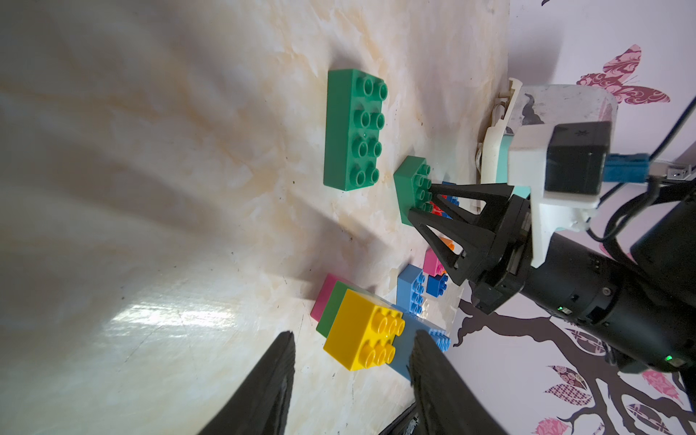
(1) A time-of-flight sensor at the camera times light round trips. Which gives the shorter round trip: the pink brick at pixel (433, 268) or the green brick at pixel (356, 94)?
1. the green brick
2. the pink brick
Solution: 1. the green brick
(2) In a nearest-first ordering of the pink brick at pixel (433, 268) and the green brick at pixel (356, 94) by distance from the camera, would placing the green brick at pixel (356, 94) first be correct or wrong?
1. correct
2. wrong
Solution: 1. correct
